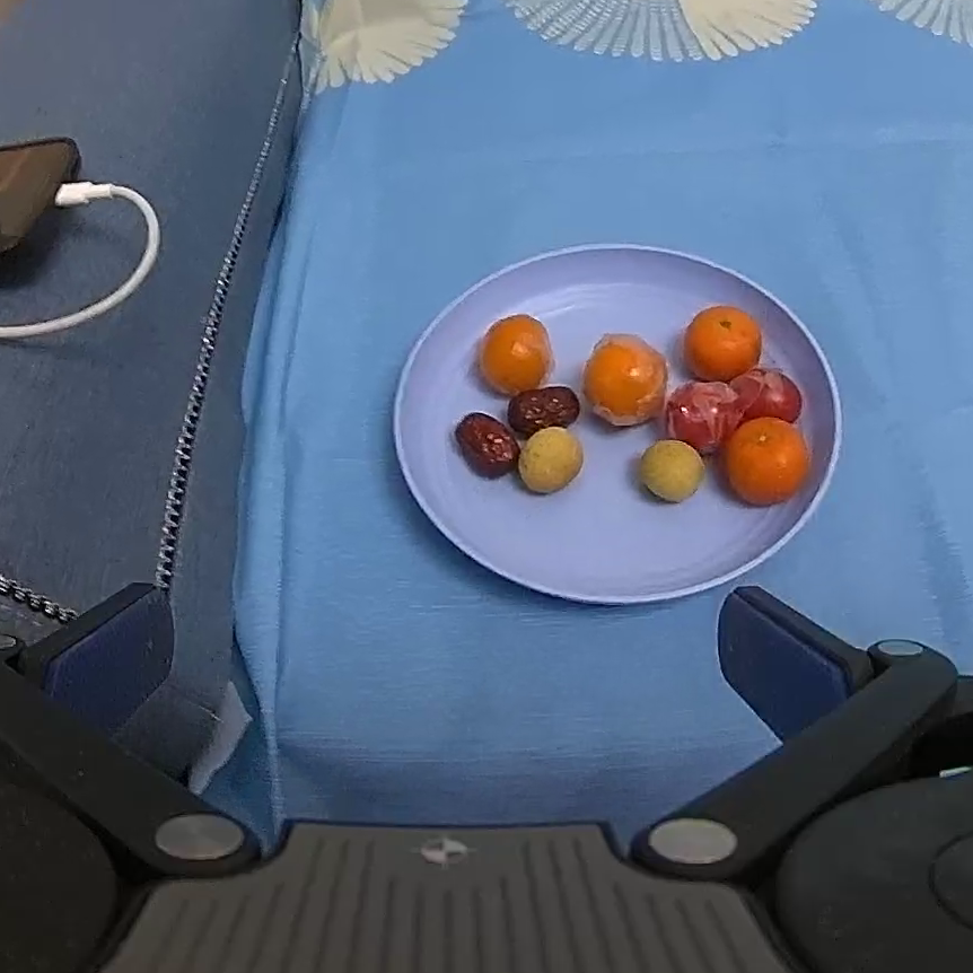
Set the gripper width for the lilac plate: how wide is it, in inches?
=> Approximately 7.9 inches.
